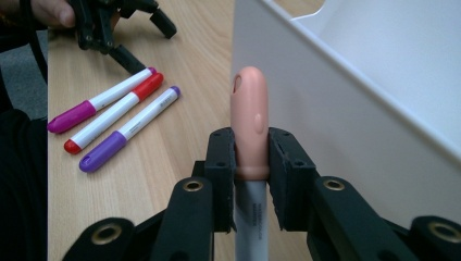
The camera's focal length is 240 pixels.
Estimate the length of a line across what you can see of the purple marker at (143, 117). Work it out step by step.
True size ≈ 13.2 cm
Edges: (81, 170), (178, 89)
Size in pixels = √((178 - 81)² + (170 - 89)²) = 126 px
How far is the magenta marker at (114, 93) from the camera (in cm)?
26.0
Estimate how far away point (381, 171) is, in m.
0.112
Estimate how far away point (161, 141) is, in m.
0.252
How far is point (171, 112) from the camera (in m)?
0.278
